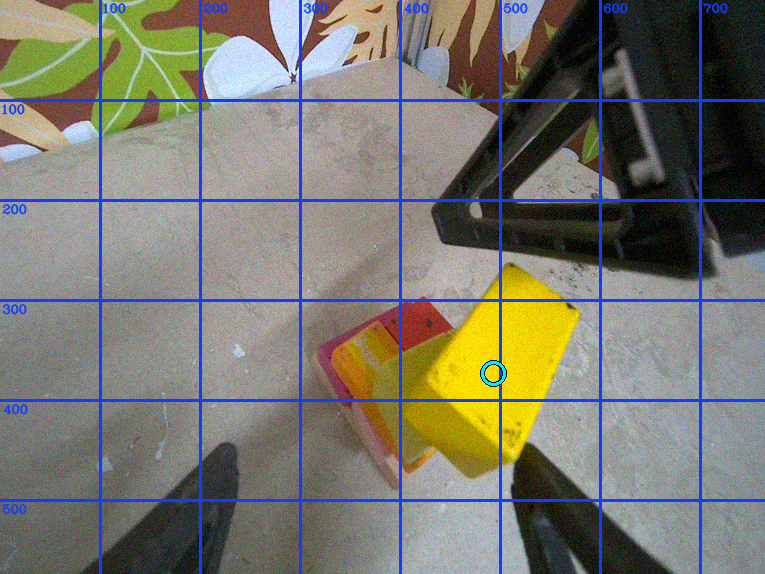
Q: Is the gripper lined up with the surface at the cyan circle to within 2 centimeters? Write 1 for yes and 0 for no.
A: 0
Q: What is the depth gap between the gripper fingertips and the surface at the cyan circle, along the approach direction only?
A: 1.0 centimeters
